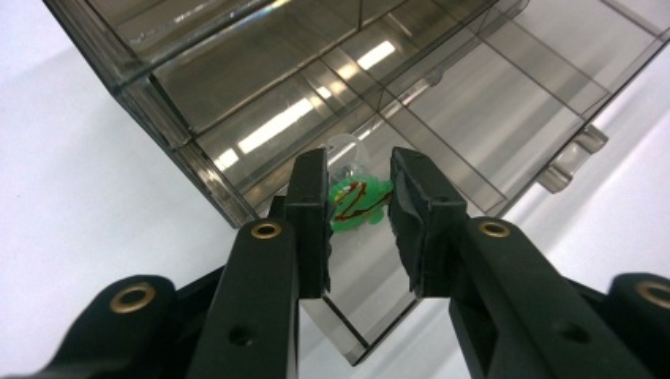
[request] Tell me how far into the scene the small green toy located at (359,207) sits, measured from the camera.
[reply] roughly 9.1cm
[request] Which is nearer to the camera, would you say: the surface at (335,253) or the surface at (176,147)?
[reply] the surface at (176,147)
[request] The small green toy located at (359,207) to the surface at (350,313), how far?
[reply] roughly 8.2cm
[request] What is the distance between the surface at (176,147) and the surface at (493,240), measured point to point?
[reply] roughly 9.0cm
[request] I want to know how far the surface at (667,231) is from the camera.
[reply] roughly 16.8cm
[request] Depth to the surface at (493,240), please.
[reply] roughly 7.1cm
